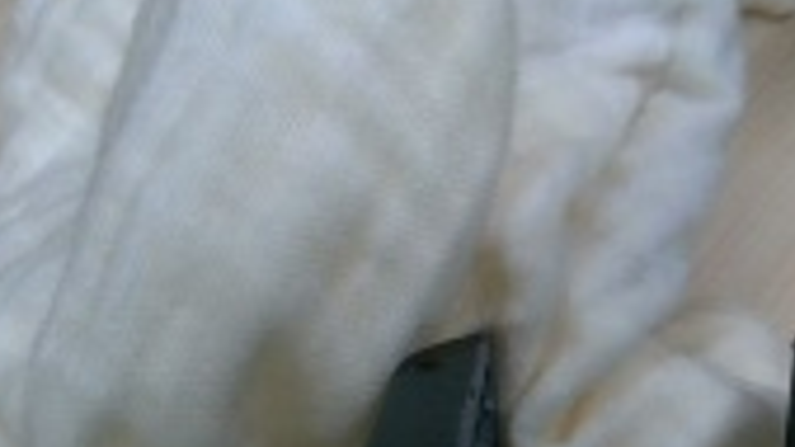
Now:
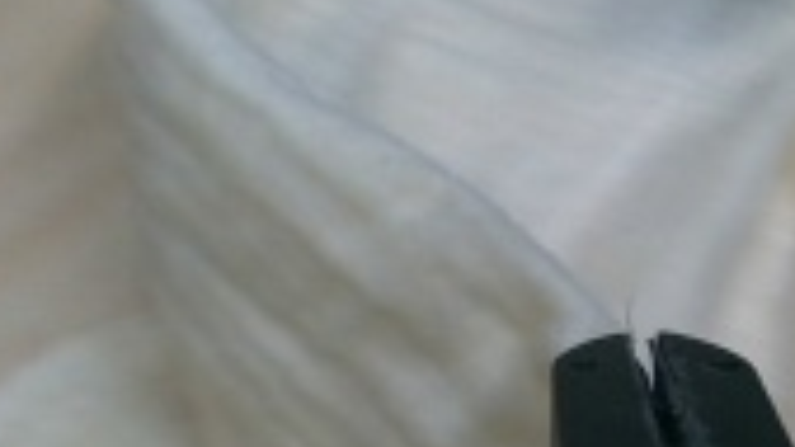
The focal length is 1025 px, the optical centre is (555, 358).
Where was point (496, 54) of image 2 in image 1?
out of view
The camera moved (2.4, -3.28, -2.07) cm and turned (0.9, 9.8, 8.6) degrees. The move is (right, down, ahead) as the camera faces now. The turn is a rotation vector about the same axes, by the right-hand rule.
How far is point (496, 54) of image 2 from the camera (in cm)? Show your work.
In image 1: out of view, so can't triangulate
Estimated depth ≈ 22.0 cm
